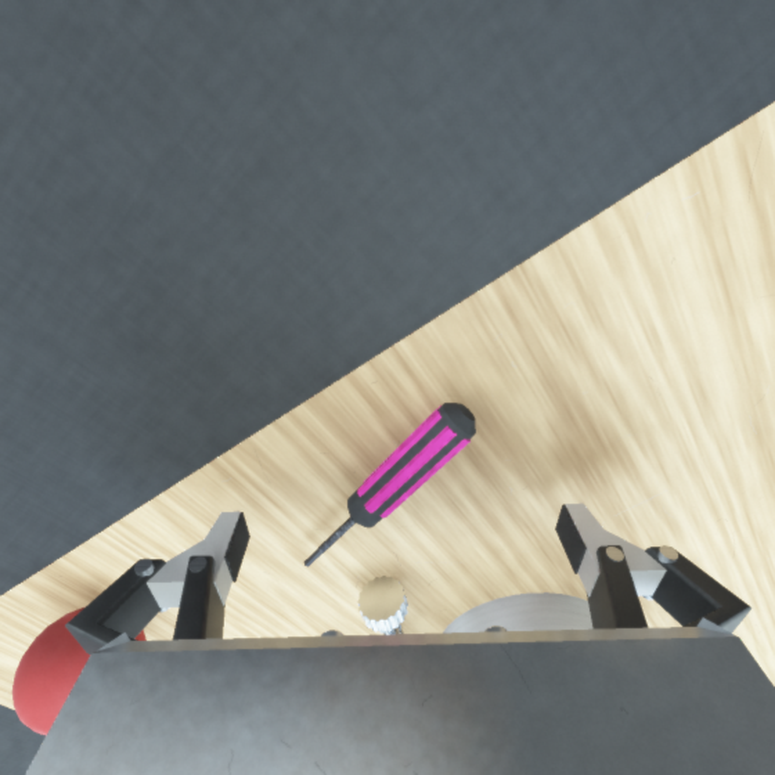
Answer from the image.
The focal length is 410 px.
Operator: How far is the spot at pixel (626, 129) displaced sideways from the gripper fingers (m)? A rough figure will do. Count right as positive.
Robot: 0.05
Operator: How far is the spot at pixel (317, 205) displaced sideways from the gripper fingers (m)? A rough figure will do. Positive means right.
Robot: -0.02
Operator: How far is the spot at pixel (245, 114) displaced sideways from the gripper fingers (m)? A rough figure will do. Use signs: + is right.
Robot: -0.04
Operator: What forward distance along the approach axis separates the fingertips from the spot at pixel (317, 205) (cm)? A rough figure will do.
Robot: 2
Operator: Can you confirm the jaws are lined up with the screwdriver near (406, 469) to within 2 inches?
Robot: yes
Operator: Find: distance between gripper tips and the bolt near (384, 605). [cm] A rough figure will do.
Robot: 5
